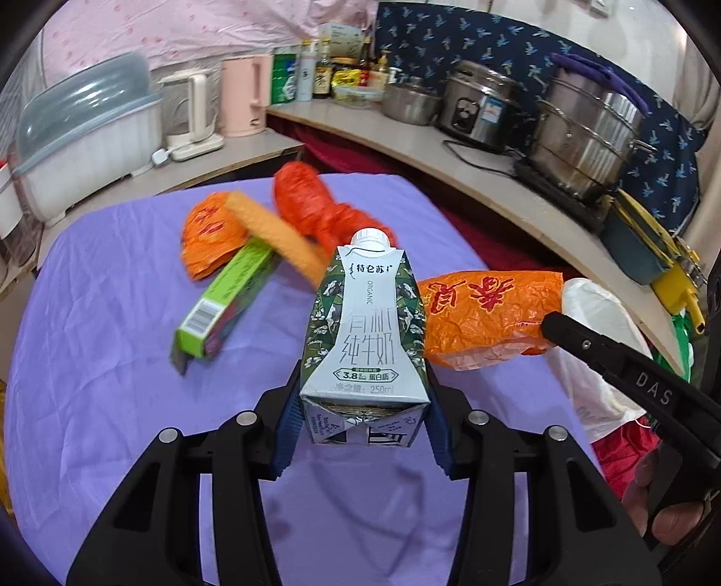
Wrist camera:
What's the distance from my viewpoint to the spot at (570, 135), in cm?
41.0 centimetres
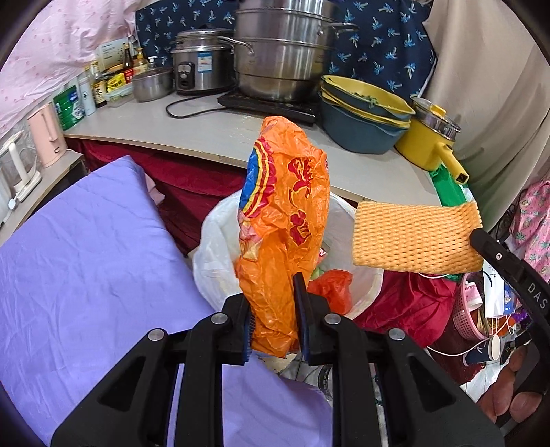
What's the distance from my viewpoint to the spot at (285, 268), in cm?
8.9 centimetres
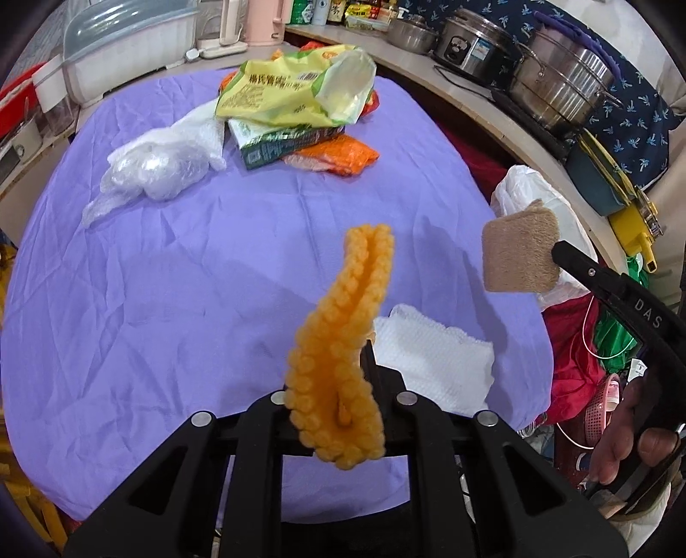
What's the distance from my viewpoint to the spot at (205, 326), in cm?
17.3 centimetres
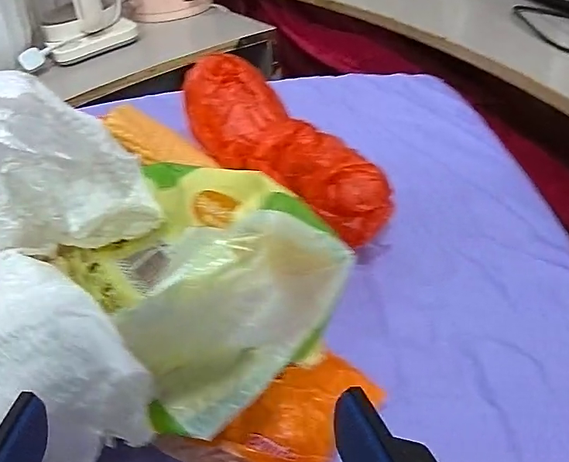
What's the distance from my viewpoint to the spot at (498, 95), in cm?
55.5 centimetres
